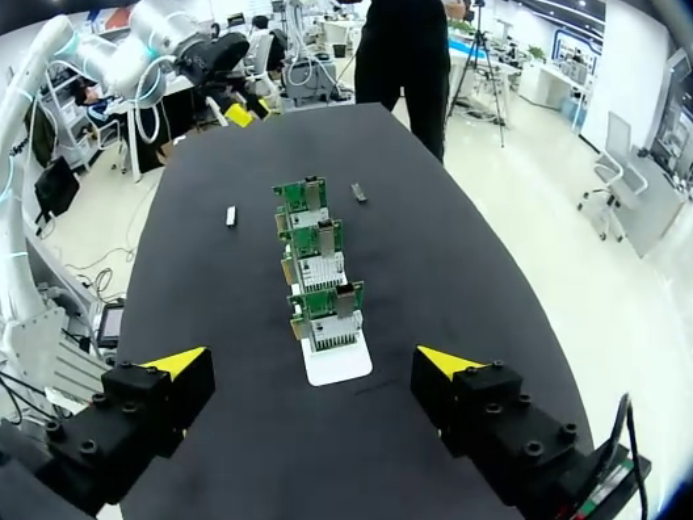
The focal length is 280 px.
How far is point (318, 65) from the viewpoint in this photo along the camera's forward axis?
2.059m

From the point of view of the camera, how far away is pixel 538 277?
131.1 centimetres

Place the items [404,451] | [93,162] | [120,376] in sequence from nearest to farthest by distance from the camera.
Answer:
[120,376], [404,451], [93,162]

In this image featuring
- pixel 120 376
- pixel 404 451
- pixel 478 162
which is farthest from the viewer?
pixel 478 162

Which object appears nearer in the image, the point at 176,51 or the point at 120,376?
the point at 120,376

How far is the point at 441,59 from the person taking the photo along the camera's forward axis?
2.916ft

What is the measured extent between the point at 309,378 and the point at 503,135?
296.0 centimetres

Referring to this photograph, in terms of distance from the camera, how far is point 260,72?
1923mm

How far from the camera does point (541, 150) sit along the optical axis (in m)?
2.202

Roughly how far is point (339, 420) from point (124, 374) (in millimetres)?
283

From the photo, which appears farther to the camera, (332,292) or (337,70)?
(337,70)

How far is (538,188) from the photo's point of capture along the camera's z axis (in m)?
1.797

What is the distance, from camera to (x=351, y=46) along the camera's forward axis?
13.106 feet

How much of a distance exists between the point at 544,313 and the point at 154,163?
278.8 cm

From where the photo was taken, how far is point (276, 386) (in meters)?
0.310

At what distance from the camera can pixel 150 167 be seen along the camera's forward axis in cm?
199.0

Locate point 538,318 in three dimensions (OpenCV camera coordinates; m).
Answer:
(0.302, 0.091, 0.351)

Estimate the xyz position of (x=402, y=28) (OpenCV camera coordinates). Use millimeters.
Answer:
(250, -919, 805)

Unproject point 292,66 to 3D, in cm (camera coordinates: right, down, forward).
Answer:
(-45.1, -174.9, 202.6)

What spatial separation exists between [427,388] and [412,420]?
0.243 meters

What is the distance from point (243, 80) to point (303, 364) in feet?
1.540

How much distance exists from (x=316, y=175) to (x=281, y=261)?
0.229 meters
